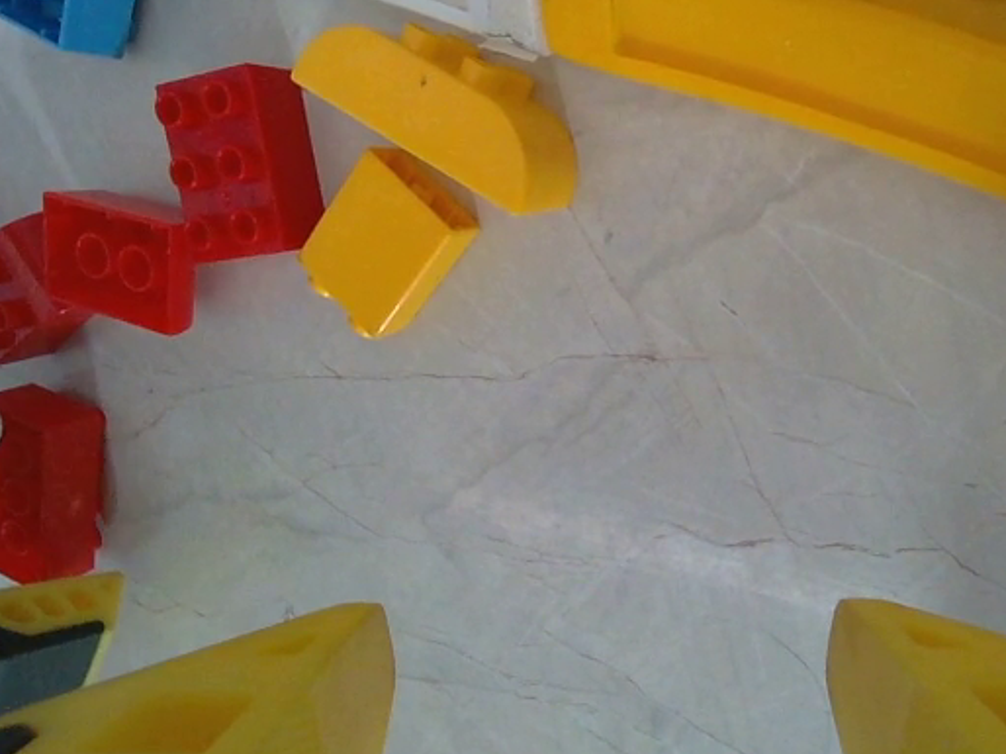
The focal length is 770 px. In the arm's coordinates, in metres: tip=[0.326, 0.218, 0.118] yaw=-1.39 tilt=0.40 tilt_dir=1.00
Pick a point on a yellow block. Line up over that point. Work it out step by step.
Yellow block: at (462, 112)
Spot straight below the gripper: (732, 416)
Offset right in the picture ≈ -0.054 m
Offset up in the picture ≈ 0.072 m
Picture right, in the arm's axes = (cos(yaw), sin(yaw)) = (cos(-1.39), sin(-1.39)) = (0.180, -0.984)
Picture up, in the arm's axes = (-sin(yaw), cos(yaw)) = (0.984, 0.180)
Move = offset right × picture right + offset up × picture up = -0.054 × (0.180, -0.984) + 0.072 × (0.984, 0.180) = (0.061, 0.066) m
Target = tip + move = (0.326, 0.218) + (0.061, 0.066) = (0.387, 0.284) m
Distance to move = √(0.061² + 0.066²) = 0.090 m
Lined up already (within 0.02 m)? 0.090 ≥ 0.02, so no
